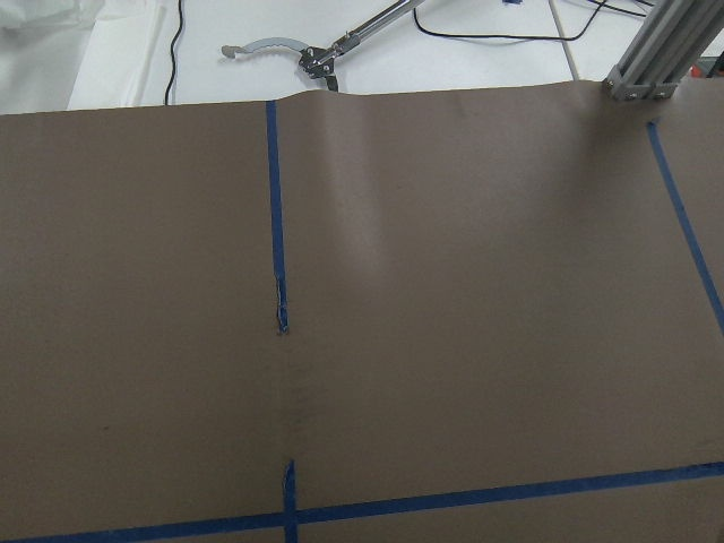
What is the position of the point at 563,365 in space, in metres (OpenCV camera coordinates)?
(0.175, 0.079, 0.457)

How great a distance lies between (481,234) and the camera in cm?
50.4

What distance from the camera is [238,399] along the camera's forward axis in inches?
17.19

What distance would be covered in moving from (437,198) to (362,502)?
0.284 metres

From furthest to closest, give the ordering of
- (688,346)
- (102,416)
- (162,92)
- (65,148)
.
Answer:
(162,92), (65,148), (688,346), (102,416)

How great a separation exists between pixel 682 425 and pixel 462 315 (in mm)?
204

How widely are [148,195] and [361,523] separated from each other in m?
0.353

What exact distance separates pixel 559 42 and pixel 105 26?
625 millimetres

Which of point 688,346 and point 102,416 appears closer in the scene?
point 102,416

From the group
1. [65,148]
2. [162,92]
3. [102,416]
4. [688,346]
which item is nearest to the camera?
[102,416]

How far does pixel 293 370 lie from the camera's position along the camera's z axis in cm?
44.8

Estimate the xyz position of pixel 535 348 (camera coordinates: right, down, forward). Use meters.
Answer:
(0.152, 0.065, 0.462)

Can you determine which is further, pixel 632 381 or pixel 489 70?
pixel 489 70

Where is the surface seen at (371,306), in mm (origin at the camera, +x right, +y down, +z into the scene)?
(8, 28, 472)

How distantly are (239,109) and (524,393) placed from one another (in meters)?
0.396

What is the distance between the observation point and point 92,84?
664 mm

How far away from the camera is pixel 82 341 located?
0.451 m

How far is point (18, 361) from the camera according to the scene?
0.441 metres

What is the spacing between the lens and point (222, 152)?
0.530 m

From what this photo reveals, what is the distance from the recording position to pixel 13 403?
428mm

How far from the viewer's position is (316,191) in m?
0.516

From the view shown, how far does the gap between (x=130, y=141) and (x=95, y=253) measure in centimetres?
12.5
